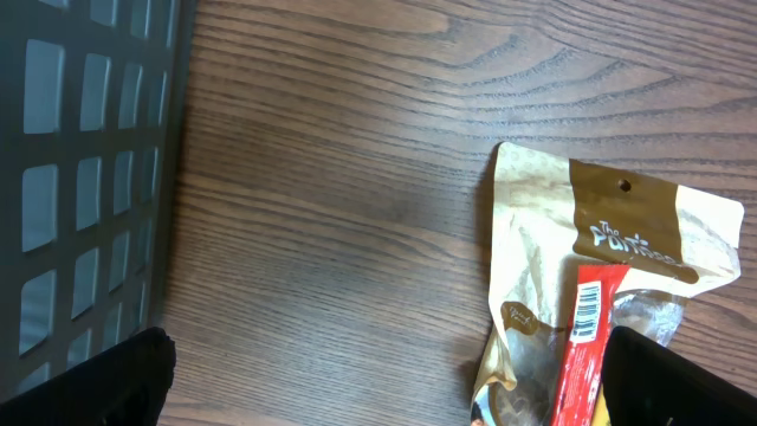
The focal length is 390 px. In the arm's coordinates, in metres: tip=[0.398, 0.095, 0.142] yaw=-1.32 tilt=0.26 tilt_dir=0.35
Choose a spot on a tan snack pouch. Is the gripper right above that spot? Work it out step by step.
Tan snack pouch: at (584, 213)
Spot straight below the gripper: (384, 221)
Error right in the image ~ 0.113 m
Error up in the image ~ 0.011 m
Image right, in the arm's axes = (cos(yaw), sin(yaw)) = (cos(-1.32), sin(-1.32)) = (0.248, -0.969)
Image up, in the arm's axes = (-sin(yaw), cos(yaw)) = (0.969, 0.248)
Move = error right * image right + error up * image up = 0.113 * (0.248, -0.969) + 0.011 * (0.969, 0.248) = (0.039, -0.107) m
Goal = tip + move = (0.398, 0.095) + (0.039, -0.107) = (0.437, -0.012) m
Distance to move = sqrt(0.039**2 + (-0.107)**2) = 0.114 m
Lined up (within 0.02 m)? 0.114 >= 0.02, so no
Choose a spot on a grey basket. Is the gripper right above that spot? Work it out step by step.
Grey basket: at (92, 52)
Spot straight below the gripper: (384, 221)
Error right in the image ~ -0.099 m
Error up in the image ~ 0.080 m
Image right, in the arm's axes = (cos(yaw), sin(yaw)) = (cos(-1.32), sin(-1.32)) = (0.248, -0.969)
Image up, in the arm's axes = (-sin(yaw), cos(yaw)) = (0.969, 0.248)
Move = error right * image right + error up * image up = -0.099 * (0.248, -0.969) + 0.080 * (0.969, 0.248) = (0.053, 0.116) m
Goal = tip + move = (0.398, 0.095) + (0.053, 0.116) = (0.451, 0.211) m
Distance to move = sqrt(0.053**2 + 0.116**2) = 0.128 m
Lined up (within 0.02 m)? 0.128 >= 0.02, so no
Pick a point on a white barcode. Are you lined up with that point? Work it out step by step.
White barcode: at (589, 290)
Spot straight below the gripper: (384, 221)
Error right in the image ~ 0.108 m
Error up in the image ~ -0.025 m
Image right, in the arm's axes = (cos(yaw), sin(yaw)) = (cos(-1.32), sin(-1.32)) = (0.248, -0.969)
Image up, in the arm's axes = (-sin(yaw), cos(yaw)) = (0.969, 0.248)
Move = error right * image right + error up * image up = 0.108 * (0.248, -0.969) + (-0.025) * (0.969, 0.248) = (0.003, -0.111) m
Goal = tip + move = (0.398, 0.095) + (0.003, -0.111) = (0.401, -0.016) m
Distance to move = sqrt(0.003**2 + (-0.111)**2) = 0.111 m
Lined up (within 0.02 m)? 0.111 >= 0.02, so no
